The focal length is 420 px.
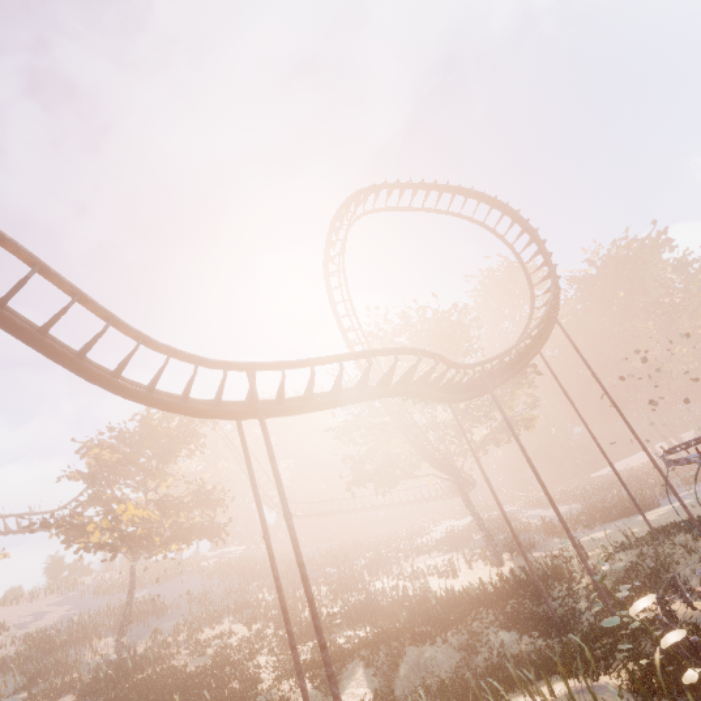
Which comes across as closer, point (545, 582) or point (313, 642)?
point (545, 582)

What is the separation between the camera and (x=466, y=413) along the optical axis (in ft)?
89.2

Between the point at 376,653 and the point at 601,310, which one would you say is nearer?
the point at 376,653

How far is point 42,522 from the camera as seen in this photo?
925 inches

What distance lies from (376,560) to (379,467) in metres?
13.2

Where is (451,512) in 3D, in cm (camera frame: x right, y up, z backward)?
(1454, -2370, -6029)

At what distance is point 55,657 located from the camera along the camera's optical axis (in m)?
25.0

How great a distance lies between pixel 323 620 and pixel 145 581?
3583cm

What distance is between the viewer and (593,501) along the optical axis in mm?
45313

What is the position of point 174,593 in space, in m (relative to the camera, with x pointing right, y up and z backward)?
(-17.84, -24.64, -40.76)

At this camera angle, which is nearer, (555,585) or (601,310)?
(555,585)

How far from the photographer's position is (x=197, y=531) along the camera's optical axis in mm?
28137

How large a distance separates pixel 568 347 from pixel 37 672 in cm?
7576

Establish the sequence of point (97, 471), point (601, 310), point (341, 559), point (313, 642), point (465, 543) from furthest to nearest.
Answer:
point (601, 310) > point (341, 559) > point (465, 543) > point (97, 471) > point (313, 642)

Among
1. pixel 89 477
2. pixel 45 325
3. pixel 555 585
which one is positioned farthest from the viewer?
pixel 89 477

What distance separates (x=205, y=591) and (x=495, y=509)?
36142 mm

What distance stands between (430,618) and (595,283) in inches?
2544

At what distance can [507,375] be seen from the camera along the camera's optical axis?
65.6ft

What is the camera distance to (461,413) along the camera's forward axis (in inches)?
1068

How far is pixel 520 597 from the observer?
16.8 meters

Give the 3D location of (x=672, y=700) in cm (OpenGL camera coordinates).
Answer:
(637, -695, -820)

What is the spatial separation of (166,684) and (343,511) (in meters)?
31.1

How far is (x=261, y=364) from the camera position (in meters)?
11.2
